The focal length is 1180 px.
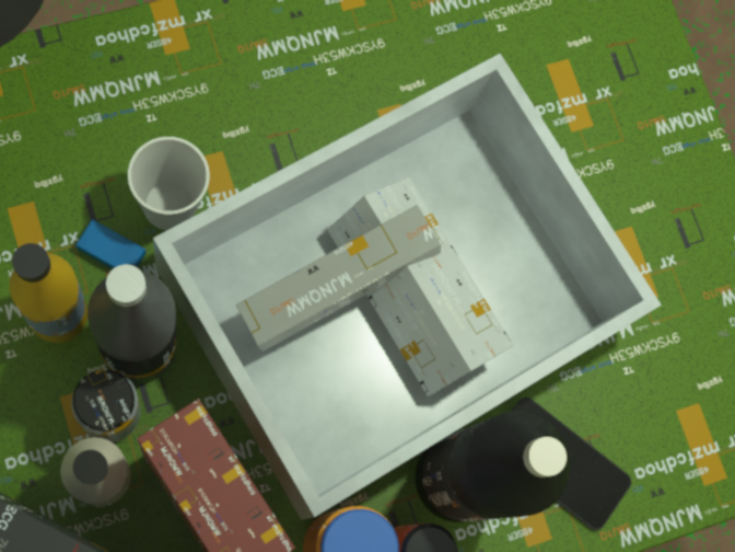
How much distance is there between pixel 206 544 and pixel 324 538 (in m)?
0.121

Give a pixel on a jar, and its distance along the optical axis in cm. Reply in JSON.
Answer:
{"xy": [106, 405], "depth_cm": 107.5}

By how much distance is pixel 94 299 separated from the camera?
3.293 ft

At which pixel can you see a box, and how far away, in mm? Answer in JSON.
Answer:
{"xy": [338, 278], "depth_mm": 1147}

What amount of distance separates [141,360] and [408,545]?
293 millimetres

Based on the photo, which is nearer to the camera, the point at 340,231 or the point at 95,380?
the point at 95,380

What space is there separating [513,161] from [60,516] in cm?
59.7

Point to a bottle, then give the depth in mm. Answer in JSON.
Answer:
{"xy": [494, 470], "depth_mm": 964}

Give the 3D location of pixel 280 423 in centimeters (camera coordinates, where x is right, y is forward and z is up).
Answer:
(-8.9, 120.1, -15.1)

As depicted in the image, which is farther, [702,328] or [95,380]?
[702,328]

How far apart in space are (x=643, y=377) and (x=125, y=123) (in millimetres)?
620

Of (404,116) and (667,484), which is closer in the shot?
(404,116)

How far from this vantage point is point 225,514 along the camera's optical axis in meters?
0.981

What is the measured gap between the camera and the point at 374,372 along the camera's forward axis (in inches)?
48.36

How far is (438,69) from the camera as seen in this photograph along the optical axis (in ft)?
4.330

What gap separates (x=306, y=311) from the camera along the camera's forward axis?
3.749 feet

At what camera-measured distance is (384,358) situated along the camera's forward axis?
123.3 cm

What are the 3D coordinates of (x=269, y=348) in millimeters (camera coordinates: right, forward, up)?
(-102, 1217, -75)

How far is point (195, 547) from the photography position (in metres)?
1.164

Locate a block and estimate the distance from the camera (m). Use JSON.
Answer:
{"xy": [109, 246], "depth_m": 1.198}

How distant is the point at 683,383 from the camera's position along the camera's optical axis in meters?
1.282
